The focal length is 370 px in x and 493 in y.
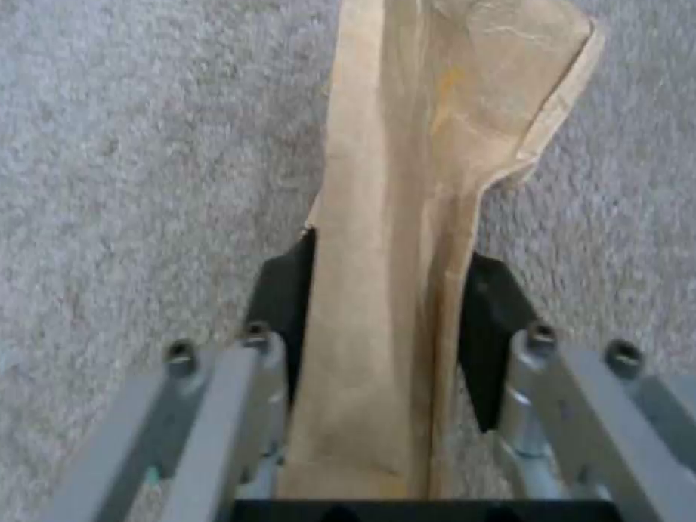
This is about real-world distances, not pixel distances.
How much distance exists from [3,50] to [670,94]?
10.62 inches

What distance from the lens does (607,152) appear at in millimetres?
156

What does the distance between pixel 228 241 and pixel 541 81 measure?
122 millimetres

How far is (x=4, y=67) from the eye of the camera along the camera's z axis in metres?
0.13

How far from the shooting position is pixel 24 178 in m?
0.13

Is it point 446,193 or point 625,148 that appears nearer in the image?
point 446,193

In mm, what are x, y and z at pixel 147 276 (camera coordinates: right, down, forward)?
(-72, 4, 131)

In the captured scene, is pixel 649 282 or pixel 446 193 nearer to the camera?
pixel 446 193

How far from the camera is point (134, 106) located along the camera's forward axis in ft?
0.45

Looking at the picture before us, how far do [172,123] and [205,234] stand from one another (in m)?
0.04

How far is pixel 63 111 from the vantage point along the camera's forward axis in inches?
5.31

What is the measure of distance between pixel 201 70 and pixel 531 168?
0.13 m

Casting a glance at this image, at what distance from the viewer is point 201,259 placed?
0.439ft

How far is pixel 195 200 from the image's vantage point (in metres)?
0.14

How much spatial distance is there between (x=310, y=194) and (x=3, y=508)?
12.7 centimetres

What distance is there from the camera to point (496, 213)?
0.15 m

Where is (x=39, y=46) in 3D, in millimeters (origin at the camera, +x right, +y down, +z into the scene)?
(-115, -60, 137)

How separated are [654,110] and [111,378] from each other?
0.23 m

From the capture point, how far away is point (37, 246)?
0.13 m

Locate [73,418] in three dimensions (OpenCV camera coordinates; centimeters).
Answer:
(-9.3, 4.0, 12.3)
